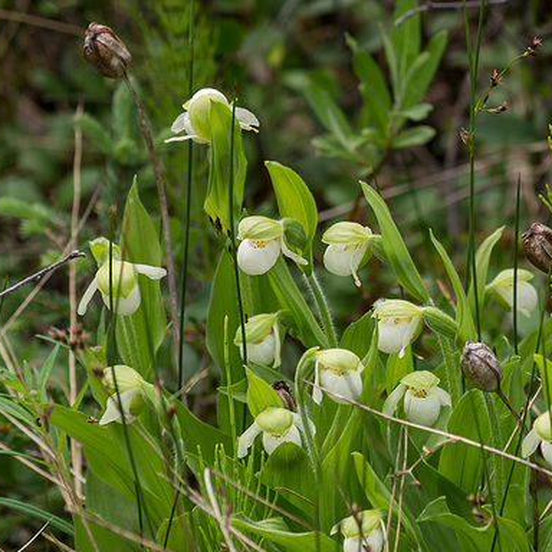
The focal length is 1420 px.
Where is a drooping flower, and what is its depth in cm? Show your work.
Pixel: (201, 115)
Edges: (171, 125), (252, 112)
Size in the image = √((252 - 171)² + (125 - 112)²) = 82 px
Actual size ≈ 2.7 cm
Distance from the camera = focal length · actual size / size in the image = 1420 · 2.7 / 82 = 46.8 cm
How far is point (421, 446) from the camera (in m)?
0.498
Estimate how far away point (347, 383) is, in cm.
44.9
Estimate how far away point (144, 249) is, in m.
0.497
